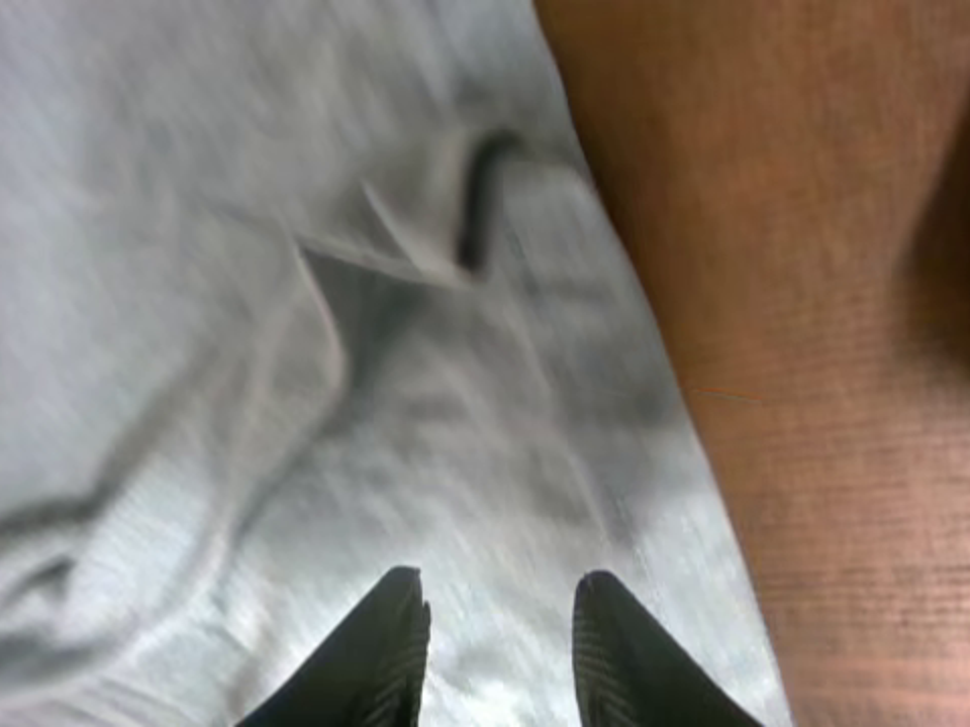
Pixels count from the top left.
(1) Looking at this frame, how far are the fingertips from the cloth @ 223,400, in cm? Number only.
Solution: 8.4
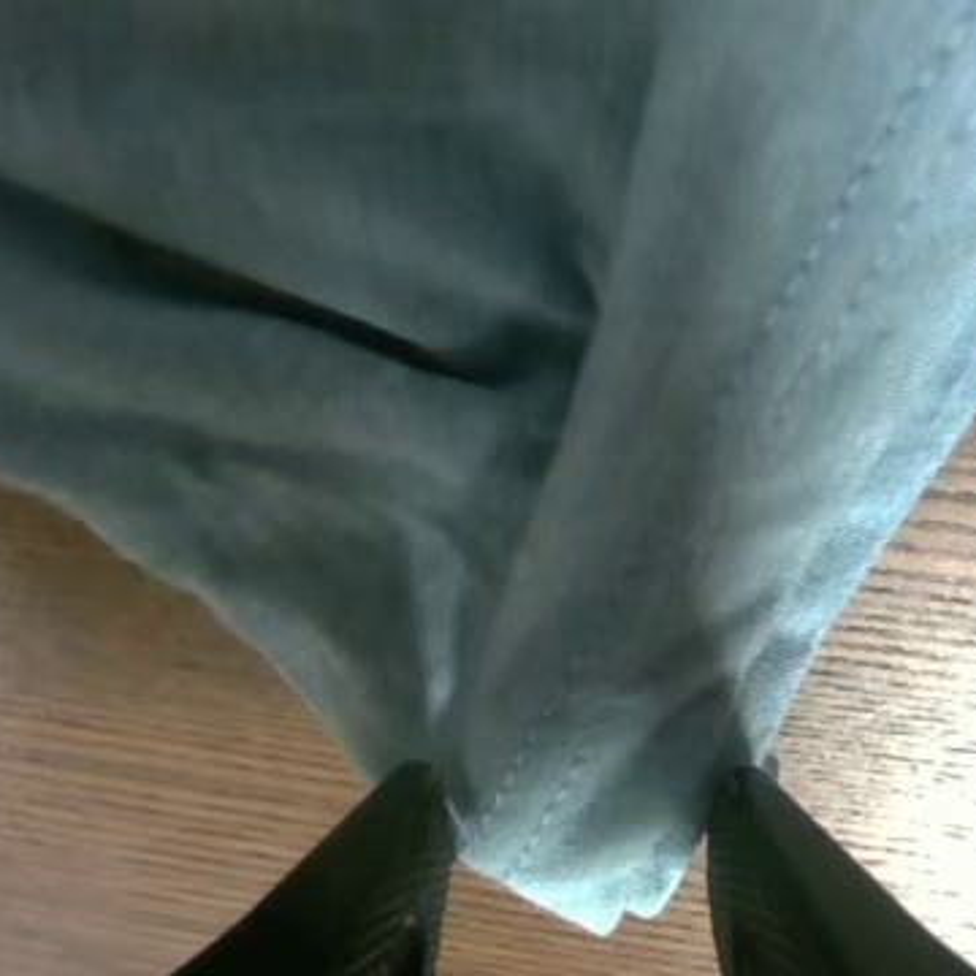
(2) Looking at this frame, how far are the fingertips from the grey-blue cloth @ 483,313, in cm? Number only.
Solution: 5.3
